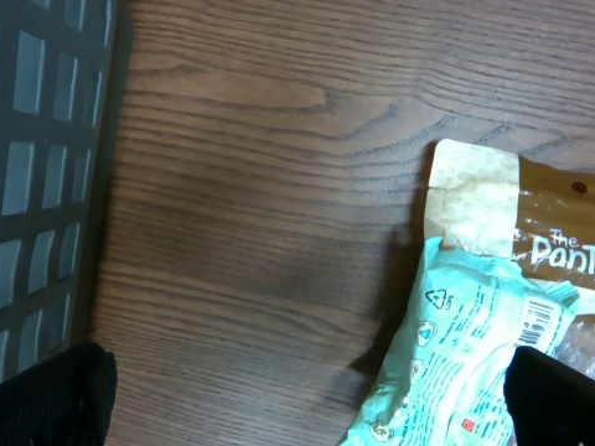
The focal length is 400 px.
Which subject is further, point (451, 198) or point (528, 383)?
point (451, 198)

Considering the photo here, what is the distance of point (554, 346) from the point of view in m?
0.19

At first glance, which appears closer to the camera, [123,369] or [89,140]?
[89,140]

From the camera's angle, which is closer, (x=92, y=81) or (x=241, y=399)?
(x=92, y=81)

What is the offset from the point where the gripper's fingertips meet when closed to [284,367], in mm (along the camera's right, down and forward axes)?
(-8, 54, 150)

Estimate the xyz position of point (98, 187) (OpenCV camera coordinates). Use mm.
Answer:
(-112, -20, 226)

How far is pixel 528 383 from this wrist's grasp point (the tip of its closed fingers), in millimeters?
50

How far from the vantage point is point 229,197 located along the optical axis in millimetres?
236

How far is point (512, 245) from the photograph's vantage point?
194 millimetres

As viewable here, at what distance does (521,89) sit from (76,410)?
242 mm

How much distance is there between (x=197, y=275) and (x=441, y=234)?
142 mm

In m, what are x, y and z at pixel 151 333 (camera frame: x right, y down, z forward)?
(-0.090, 0.069, 0.250)

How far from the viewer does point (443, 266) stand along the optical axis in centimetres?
18.3

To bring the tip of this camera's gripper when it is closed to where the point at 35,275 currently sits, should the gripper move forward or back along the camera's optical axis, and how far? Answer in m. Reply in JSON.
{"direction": "forward", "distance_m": 0.073}

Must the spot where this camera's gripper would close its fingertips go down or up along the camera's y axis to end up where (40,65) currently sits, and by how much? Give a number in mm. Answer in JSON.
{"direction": "up", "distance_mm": 90}

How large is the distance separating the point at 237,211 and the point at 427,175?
0.11 metres

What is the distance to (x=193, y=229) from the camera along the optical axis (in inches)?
9.47

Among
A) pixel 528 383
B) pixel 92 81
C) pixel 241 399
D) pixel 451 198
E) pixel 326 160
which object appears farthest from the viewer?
pixel 241 399

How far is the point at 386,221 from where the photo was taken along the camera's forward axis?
9.07 inches

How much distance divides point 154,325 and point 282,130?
5.59 inches

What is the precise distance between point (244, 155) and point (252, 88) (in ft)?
0.12

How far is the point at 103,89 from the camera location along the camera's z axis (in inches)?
7.62

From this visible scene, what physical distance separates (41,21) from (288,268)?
162mm

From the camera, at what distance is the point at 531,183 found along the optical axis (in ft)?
0.66

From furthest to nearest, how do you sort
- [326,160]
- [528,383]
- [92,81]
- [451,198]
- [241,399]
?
[241,399]
[326,160]
[451,198]
[92,81]
[528,383]

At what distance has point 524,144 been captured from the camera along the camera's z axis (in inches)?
8.63

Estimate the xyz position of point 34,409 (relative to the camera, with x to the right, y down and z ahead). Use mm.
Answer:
(-49, 35, 74)
